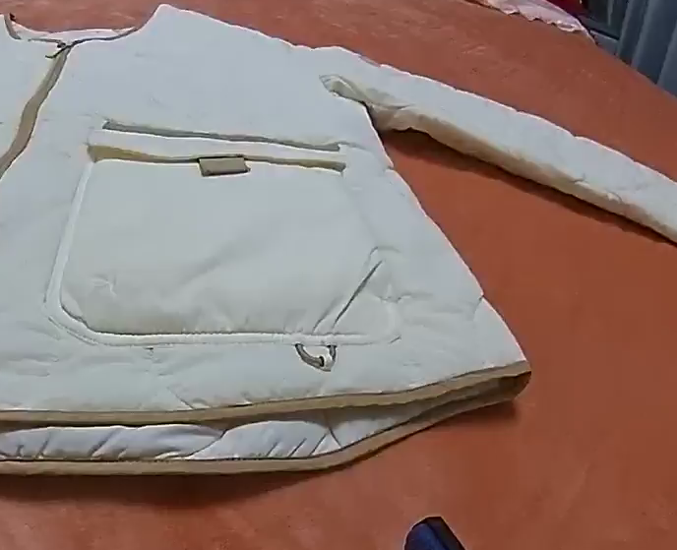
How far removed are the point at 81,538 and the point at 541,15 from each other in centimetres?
152.8

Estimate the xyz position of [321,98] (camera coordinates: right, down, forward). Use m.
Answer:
(-0.008, -0.133, 0.448)

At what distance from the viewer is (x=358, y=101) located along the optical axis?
1.525ft

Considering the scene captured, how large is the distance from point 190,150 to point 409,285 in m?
0.156

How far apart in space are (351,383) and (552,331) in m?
0.142

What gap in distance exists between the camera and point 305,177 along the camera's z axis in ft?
1.097

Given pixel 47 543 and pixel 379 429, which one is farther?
pixel 379 429

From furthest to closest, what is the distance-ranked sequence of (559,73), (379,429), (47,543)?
(559,73) → (379,429) → (47,543)

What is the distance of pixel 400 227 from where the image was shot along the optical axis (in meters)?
0.315

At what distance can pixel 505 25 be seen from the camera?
1164 millimetres

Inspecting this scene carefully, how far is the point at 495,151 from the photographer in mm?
455

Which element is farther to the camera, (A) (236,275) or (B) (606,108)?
(B) (606,108)

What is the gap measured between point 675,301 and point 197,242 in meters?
0.329

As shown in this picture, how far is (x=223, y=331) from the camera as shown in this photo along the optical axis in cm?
22.9

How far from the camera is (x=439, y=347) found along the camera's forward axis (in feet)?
0.823

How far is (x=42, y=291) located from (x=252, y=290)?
8.6 cm

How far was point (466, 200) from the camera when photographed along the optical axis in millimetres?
410

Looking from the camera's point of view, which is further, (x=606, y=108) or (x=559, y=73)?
(x=559, y=73)

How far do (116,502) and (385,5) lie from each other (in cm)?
104.8

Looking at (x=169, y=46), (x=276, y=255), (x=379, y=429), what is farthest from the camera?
(x=169, y=46)

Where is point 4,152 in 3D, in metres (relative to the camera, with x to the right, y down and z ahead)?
(-0.198, -0.081, 0.326)

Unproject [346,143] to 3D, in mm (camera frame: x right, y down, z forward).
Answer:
(8, -86, 396)

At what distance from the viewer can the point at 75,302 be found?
22.2 centimetres
